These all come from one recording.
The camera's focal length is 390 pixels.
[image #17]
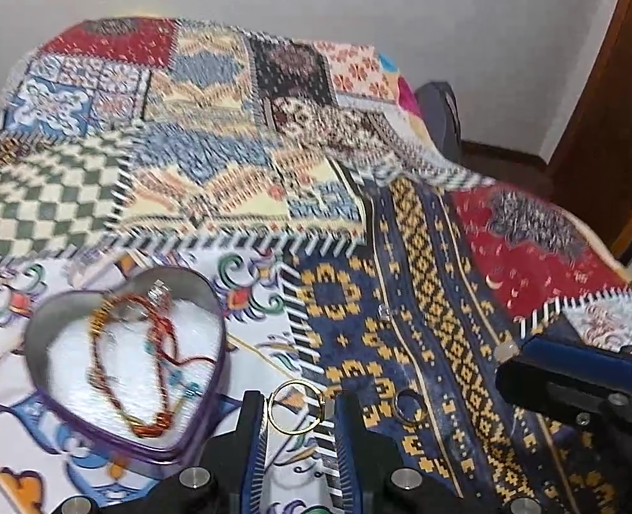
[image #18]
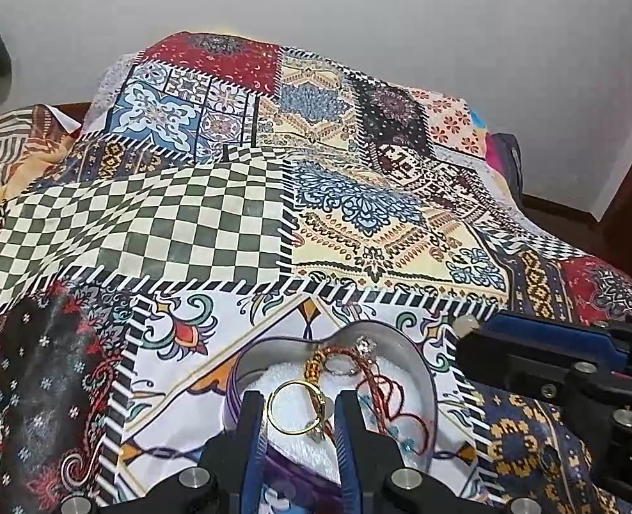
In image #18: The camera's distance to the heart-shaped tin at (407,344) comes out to 20 cm.
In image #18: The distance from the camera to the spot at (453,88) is 144 cm.
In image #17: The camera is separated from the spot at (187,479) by 7 cm.
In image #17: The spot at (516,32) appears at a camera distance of 143 cm.
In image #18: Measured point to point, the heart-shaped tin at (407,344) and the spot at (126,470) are 15 cm apart.
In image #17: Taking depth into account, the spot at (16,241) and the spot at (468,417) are 31 cm apart.
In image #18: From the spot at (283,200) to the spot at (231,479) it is 23 cm.
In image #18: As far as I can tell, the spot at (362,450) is 9 cm from the camera.
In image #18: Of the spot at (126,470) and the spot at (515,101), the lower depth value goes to the spot at (126,470).
